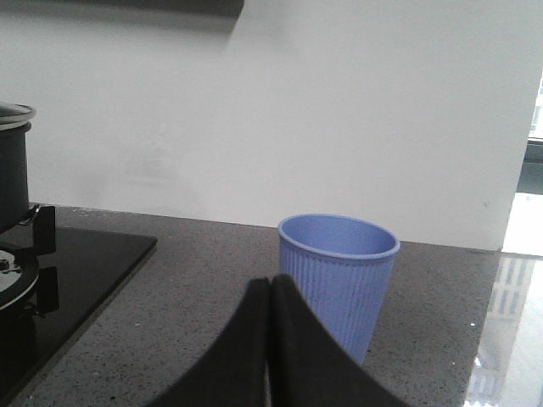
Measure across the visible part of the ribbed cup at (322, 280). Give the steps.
Actual size ≈ 7.0 cm
Edge pixels: (280, 267), (382, 299)
Size in pixels = √((382 - 280)² + (299 - 267)²) = 107 px
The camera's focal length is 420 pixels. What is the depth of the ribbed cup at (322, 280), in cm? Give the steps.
Depth = focal length · actual size / size in pixels = 420 · 7.0 / 107 = 27.5 cm
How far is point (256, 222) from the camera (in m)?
0.61
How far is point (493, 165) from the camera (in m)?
0.56
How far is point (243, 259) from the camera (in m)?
0.50
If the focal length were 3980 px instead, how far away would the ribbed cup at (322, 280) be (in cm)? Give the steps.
Depth = focal length · actual size / size in pixels = 3980 · 7.0 / 107 = 260.4 cm
